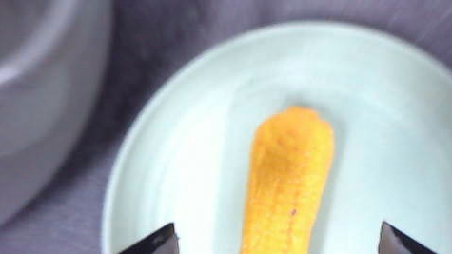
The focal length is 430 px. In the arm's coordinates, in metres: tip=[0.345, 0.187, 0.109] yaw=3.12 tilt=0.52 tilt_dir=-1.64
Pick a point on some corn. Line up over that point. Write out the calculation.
Corn: at (282, 228)
Going straight down, the gripper lands at: (275, 228)
Offset right in the picture ≈ 0.003 m
Offset up in the picture ≈ 0.000 m
Picture right, in the arm's axes = (cos(yaw), sin(yaw)) = (cos(3.12), sin(3.12)) = (-1.000, 0.022)
Picture up, in the arm's axes = (-sin(yaw), cos(yaw)) = (-0.022, -1.000)
Move = offset right × picture right + offset up × picture up = 0.003 × (-1.000, 0.022) + 0.000 × (-0.022, -1.000) = (-0.003, 0.000) m
Target = tip + move = (0.345, 0.187) + (-0.003, 0.000) = (0.342, 0.187) m
Distance to move = √((-0.003)² + 0.000²) = 0.003 m
Lined up before the move (within 0.02 m)? 0.003 < 0.02, so yes
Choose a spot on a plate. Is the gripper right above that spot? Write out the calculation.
Plate: at (424, 134)
Going straight down, the gripper lands at: (275, 228)
Offset right in the picture ≈ 0.080 m
Offset up in the picture ≈ 0.050 m
Picture right, in the arm's axes = (cos(yaw), sin(yaw)) = (cos(3.12), sin(3.12)) = (-1.000, 0.022)
Picture up, in the arm's axes = (-sin(yaw), cos(yaw)) = (-0.022, -1.000)
Move = offset right × picture right + offset up × picture up = 0.080 × (-1.000, 0.022) + 0.050 × (-0.022, -1.000) = (-0.081, -0.048) m
Target = tip + move = (0.345, 0.187) + (-0.081, -0.048) = (0.264, 0.139) m
Distance to move = √((-0.081)² + (-0.048)²) = 0.094 m
Lined up (within 0.02 m)? 0.094 ≥ 0.02, so no
